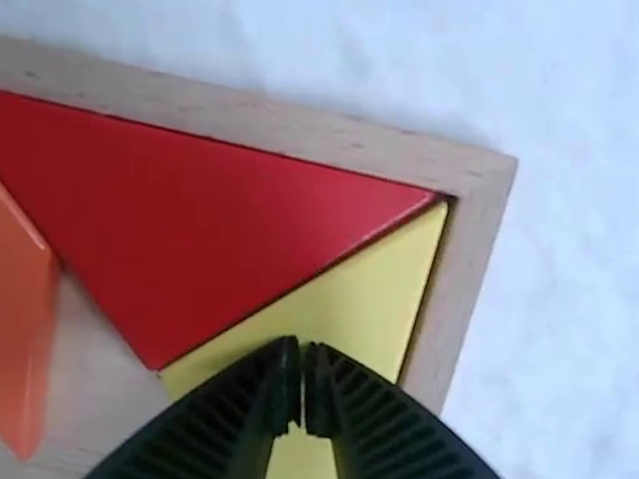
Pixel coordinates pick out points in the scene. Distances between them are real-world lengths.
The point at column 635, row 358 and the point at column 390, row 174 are 7cm apart.
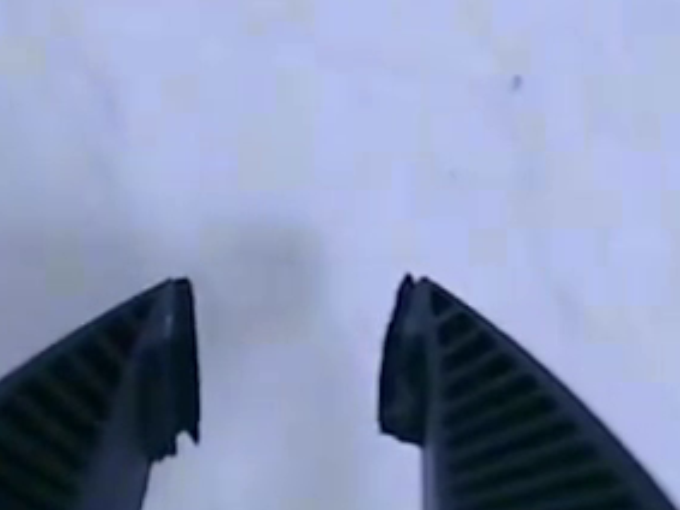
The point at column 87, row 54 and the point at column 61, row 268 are 3cm apart.
